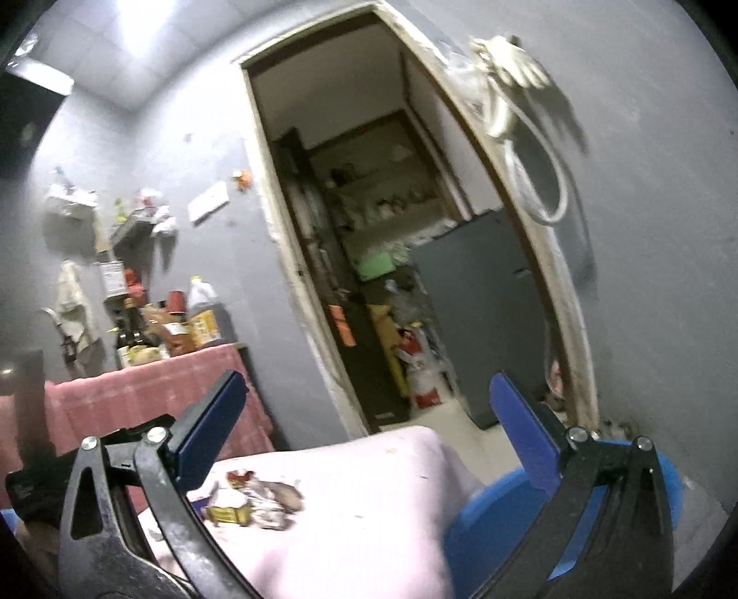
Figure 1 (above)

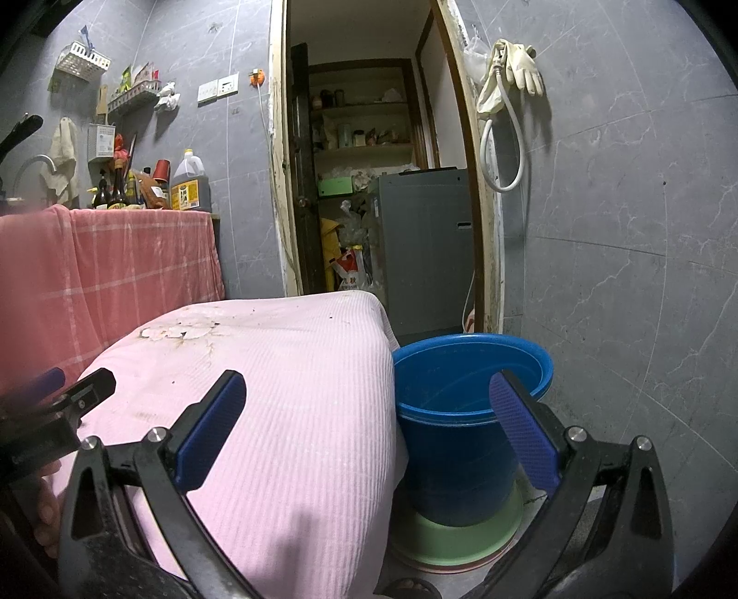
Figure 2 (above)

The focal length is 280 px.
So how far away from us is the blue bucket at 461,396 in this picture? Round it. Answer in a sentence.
Looking through the camera, the blue bucket at 461,396 is about 0.5 m away.
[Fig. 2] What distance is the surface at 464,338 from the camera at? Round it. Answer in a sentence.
Seen from the camera, the surface at 464,338 lies at a depth of 0.5 m.
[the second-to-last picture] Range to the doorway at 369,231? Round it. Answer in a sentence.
The doorway at 369,231 lies at roughly 2.1 m from the camera.
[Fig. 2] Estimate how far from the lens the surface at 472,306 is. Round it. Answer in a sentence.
The surface at 472,306 has a depth from the camera of 1.3 m.
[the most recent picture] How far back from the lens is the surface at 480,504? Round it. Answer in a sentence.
The distance from the camera to the surface at 480,504 is 0.3 m.
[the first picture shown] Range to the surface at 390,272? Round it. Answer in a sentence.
The distance between the lens and the surface at 390,272 is 1.9 m.
